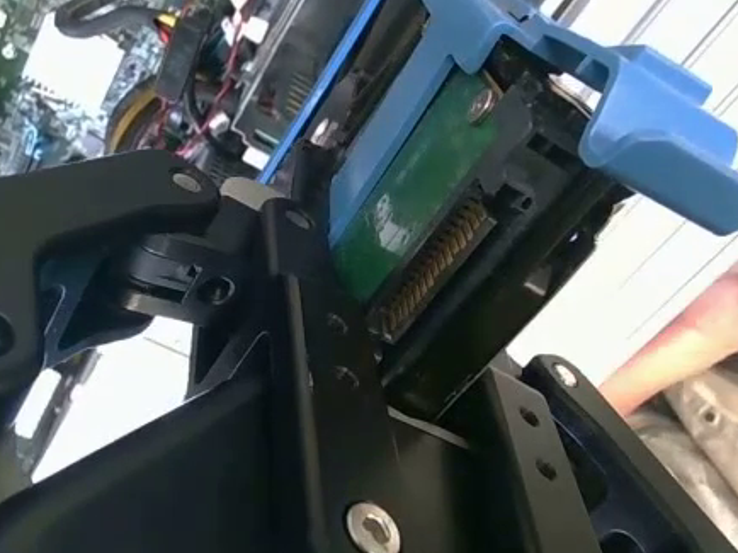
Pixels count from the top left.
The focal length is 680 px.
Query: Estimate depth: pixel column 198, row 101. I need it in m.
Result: Approximately 0.326 meters.
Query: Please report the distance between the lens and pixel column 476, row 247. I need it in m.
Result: Around 0.096 meters.
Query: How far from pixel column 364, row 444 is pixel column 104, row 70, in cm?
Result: They're about 35.0 centimeters apart.
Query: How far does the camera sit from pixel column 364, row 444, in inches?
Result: It's 3.0 inches away.
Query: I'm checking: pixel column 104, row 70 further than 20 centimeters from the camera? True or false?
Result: True
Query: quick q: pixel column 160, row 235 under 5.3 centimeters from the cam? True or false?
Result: False
